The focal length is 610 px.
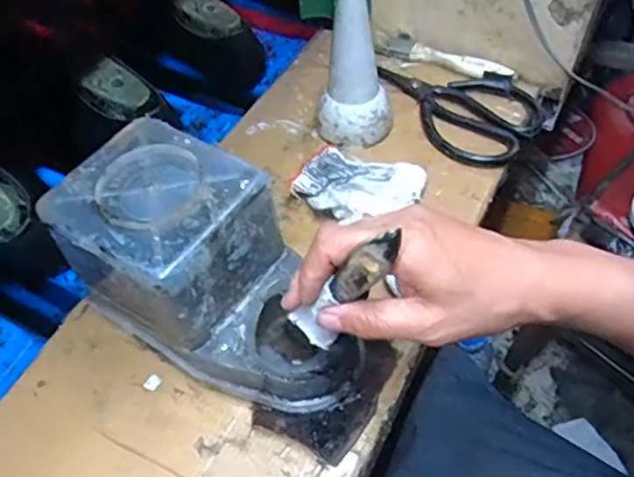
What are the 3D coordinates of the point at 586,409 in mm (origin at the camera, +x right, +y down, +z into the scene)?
(471, 299, 1073)

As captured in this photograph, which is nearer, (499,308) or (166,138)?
(499,308)

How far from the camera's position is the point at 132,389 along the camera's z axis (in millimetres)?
413

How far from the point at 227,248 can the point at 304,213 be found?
0.138 metres

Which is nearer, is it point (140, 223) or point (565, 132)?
point (140, 223)

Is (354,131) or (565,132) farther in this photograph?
(565,132)

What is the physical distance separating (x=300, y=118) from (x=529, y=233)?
1.681ft

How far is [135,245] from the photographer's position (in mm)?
343

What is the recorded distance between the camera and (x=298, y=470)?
0.375m

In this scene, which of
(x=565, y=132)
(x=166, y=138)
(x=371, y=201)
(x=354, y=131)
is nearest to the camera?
(x=166, y=138)

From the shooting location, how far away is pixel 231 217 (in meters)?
0.355

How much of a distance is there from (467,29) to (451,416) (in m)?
0.355

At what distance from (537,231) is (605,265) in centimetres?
64.5

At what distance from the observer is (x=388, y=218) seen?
0.313 m

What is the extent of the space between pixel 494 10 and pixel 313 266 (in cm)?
36.0

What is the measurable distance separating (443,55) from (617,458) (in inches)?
31.98

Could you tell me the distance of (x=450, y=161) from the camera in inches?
20.59

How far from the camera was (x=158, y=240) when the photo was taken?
1.127 feet

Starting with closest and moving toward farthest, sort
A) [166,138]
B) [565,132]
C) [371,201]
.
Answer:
[166,138]
[371,201]
[565,132]

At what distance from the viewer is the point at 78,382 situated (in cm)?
42.0

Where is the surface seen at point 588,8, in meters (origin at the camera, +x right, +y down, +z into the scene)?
(0.225, -0.191, 0.508)

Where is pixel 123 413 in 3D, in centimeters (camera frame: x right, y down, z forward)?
(-12.7, 11.5, 40.4)

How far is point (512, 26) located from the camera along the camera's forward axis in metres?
0.550
